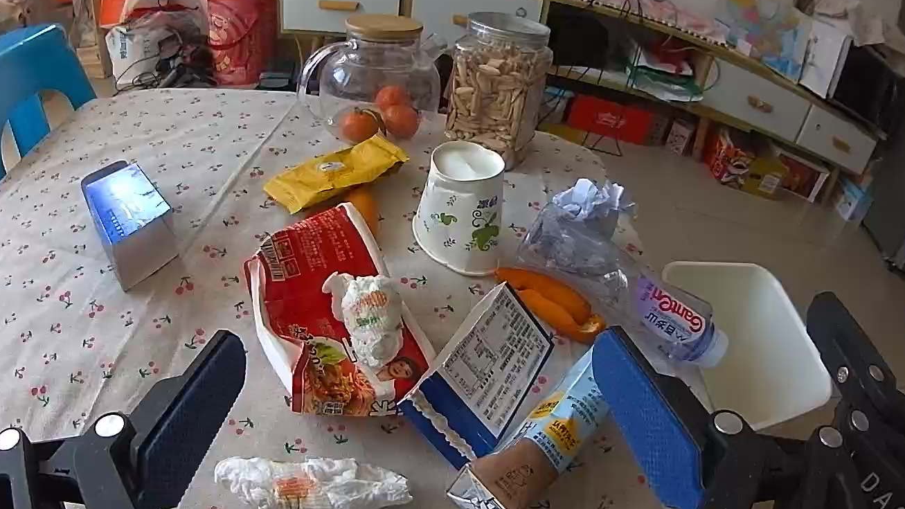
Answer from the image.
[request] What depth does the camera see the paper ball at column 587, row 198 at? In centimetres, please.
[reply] roughly 29.7 centimetres
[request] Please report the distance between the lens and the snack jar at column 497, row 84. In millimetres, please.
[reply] roughly 401 millimetres
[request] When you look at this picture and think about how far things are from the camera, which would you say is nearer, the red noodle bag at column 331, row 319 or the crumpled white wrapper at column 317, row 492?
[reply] the crumpled white wrapper
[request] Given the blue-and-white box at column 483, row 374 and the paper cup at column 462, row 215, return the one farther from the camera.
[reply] the paper cup
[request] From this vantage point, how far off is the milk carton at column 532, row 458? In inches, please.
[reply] roughly 6.3 inches
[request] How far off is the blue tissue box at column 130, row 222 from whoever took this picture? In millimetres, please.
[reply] roughly 263 millimetres
